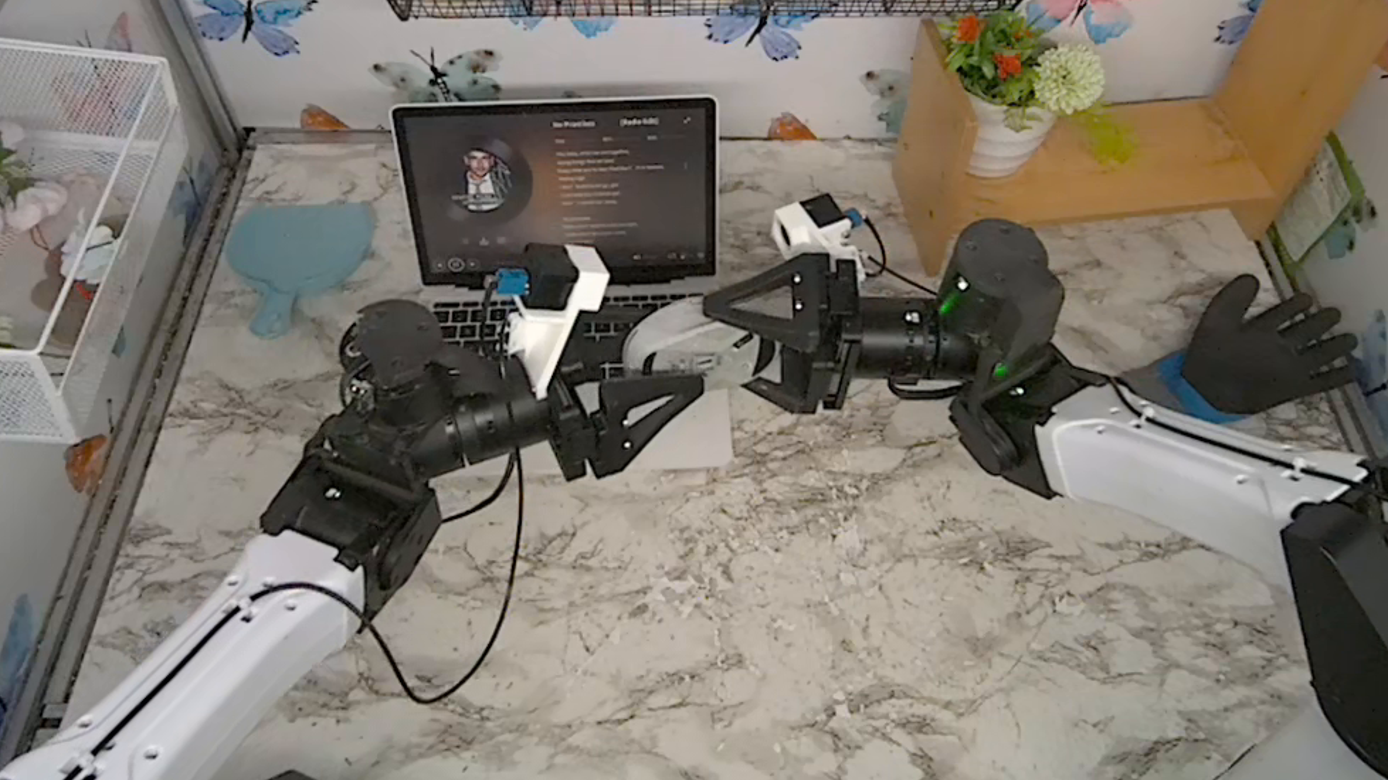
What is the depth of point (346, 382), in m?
0.576
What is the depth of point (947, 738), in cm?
82.7
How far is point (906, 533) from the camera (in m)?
0.931
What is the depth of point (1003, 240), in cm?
66.5
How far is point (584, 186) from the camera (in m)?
1.030
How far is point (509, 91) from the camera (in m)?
1.218
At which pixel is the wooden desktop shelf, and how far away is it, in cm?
(1085, 169), 109.4 cm
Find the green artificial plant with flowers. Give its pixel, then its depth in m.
(1005, 57), 0.976 m
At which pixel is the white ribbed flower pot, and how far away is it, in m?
(994, 152), 1.055 m
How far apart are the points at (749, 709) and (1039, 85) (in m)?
0.593
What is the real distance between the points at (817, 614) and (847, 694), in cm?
6.6
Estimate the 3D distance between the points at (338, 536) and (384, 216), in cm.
62.5
